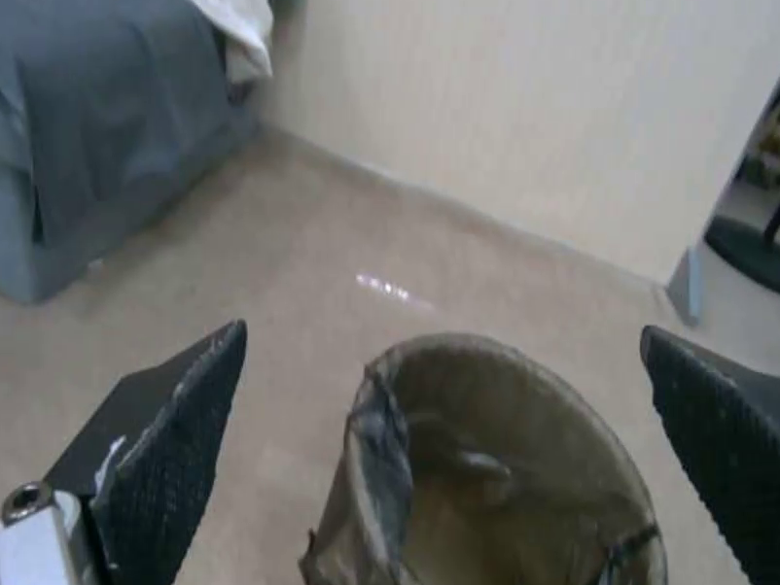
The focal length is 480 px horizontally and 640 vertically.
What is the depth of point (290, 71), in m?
1.210
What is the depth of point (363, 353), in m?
0.819
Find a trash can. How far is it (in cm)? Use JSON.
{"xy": [497, 507], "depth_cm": 51.4}
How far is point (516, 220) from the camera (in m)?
1.295
